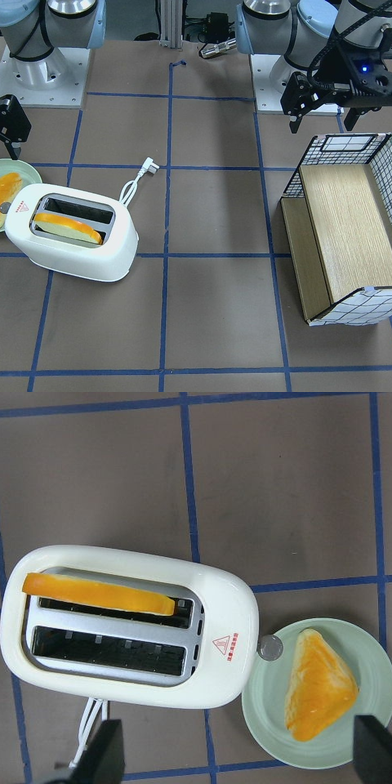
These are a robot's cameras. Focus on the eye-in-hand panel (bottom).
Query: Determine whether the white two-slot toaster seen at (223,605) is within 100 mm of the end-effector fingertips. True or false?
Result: False
